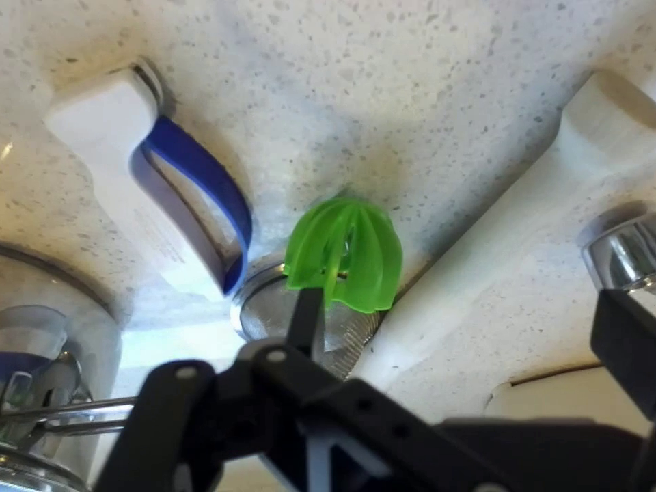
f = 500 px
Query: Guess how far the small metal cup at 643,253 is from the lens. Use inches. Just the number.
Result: 9.8
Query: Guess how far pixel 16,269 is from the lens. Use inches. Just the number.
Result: 11.0
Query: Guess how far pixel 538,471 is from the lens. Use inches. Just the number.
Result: 3.2
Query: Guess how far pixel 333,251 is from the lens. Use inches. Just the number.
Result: 8.9
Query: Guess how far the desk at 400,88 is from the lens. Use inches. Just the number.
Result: 8.4
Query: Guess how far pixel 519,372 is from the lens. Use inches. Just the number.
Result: 16.2
